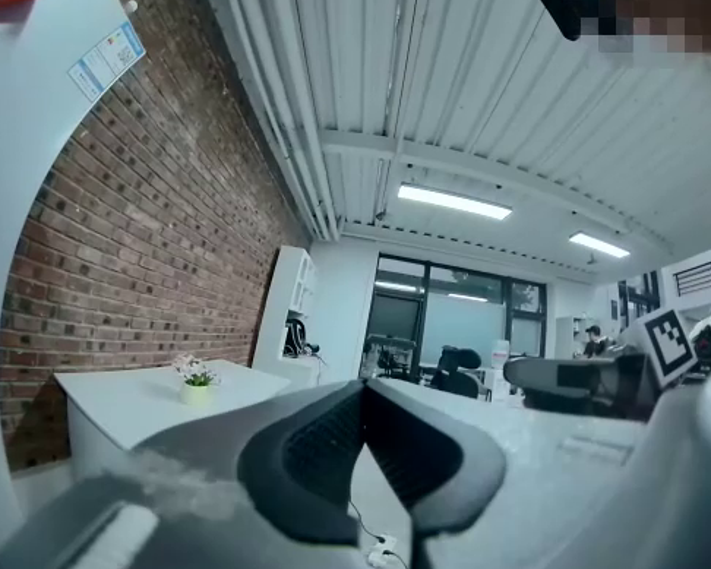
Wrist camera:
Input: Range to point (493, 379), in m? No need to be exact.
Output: 2.66
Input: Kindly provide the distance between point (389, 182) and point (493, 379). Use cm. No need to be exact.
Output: 292
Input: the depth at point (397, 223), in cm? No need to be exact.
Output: 324
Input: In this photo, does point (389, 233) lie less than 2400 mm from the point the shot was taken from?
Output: No
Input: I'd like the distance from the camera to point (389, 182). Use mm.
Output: 2274
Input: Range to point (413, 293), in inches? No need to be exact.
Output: 142
